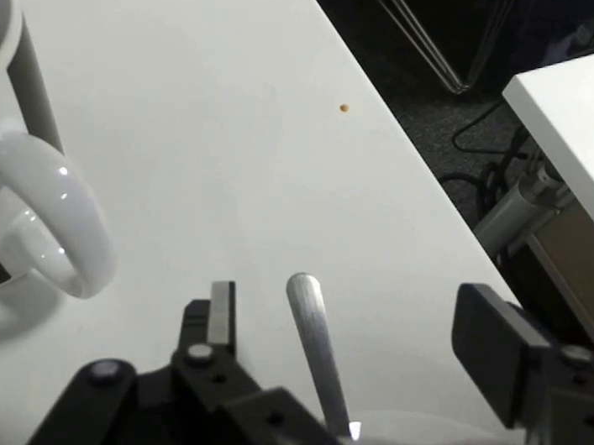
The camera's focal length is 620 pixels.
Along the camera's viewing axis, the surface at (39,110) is 7.6 inches out.
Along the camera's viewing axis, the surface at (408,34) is 64.4 inches out.
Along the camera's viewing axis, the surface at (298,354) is 9.4 inches out.
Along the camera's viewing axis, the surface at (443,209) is 11.2 inches out.
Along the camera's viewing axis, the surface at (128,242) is 9.9 inches out.
